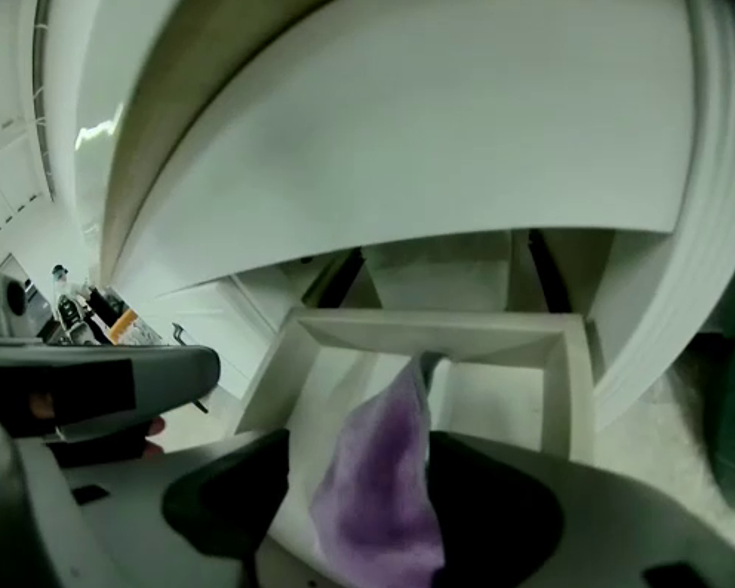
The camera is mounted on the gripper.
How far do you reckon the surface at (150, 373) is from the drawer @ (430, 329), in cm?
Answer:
That's roughly 16.7 centimetres.
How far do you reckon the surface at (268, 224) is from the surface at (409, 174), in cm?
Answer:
That's roughly 7.7 centimetres.
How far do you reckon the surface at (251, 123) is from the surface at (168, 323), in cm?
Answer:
That's roughly 49.5 centimetres.
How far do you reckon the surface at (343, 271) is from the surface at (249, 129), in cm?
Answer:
That's roughly 27.1 centimetres.
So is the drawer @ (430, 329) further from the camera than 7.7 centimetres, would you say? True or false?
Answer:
True
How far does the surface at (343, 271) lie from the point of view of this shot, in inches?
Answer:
Approximately 13.6 inches.
